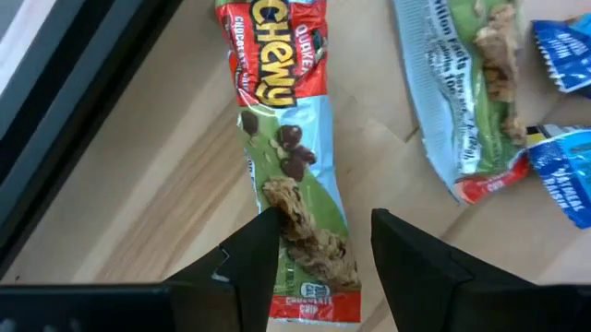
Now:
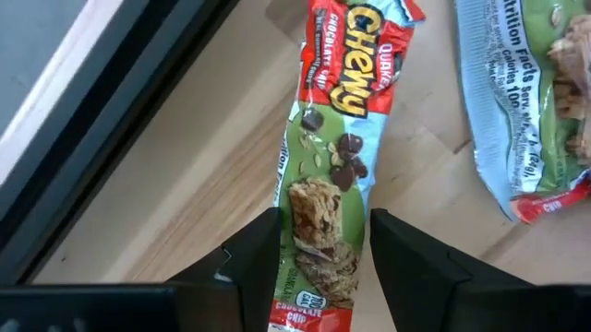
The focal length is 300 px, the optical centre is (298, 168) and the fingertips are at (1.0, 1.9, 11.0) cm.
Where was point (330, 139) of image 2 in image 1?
[270, 136]
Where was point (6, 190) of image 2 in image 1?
out of view
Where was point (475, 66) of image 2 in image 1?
[417, 57]
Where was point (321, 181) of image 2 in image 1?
[279, 176]
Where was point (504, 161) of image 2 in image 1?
[450, 147]
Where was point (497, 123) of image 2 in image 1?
[441, 110]
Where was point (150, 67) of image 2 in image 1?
[90, 72]
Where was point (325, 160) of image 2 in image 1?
[273, 156]
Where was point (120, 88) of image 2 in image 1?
[61, 91]
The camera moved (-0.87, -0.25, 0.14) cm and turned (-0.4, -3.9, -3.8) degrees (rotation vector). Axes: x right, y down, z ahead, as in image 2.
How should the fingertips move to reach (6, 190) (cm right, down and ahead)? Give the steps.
Same point in image 1: out of view, so can't triangulate
Depth ≈ 10.4 cm
Right of the camera = (x − centre x) × depth ÷ focal length = (6 − 298) × 10.4 ÷ 300 = -10.1 cm
Down from the camera = (y − centre y) × depth ÷ focal length = (190 − 168) × 10.4 ÷ 300 = 0.8 cm
Offset = (right, down, depth) − fingertips = (-10.1, 0.8, 10.4) − (1.0, 1.9, 11.0) = (-11.1, -1.1, -0.6) cm
Between the fingers? no
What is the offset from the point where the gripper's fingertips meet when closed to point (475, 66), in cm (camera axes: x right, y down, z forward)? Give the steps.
Same point in image 1: (417, 57)
Lens distortion: small
Without the rotation = (417, 57) rotated by (0.4, 3.9, 3.8) degrees = (449, 60)
Shift in x = 449 − 475 = -26 px
Pixels from centre = 449 − 298 = 151 px
Depth = (focal length × move right − pixels from centre × move ahead) ÷ shift = (300 × (-0.87) − 151 × 0.14) ÷ (-26) = (-261 − 21.14) ÷ (-26) = -282.14 ÷ (-26) = 10.9 cm
Right of the camera = (x − centre x) × depth ÷ focal length = (475 − 298) × 10.9 ÷ 300 = 6.4 cm
Down from the camera = (y − centre y) × depth ÷ focal length = (66 − 168) × 10.9 ÷ 300 = -3.7 cm
Offset = (right, down, depth) − fingertips = (6.4, -3.7, 10.9) − (1.0, 1.9, 11.0) = (5.4, -5.6, -0.1) cm
Between the fingers? no
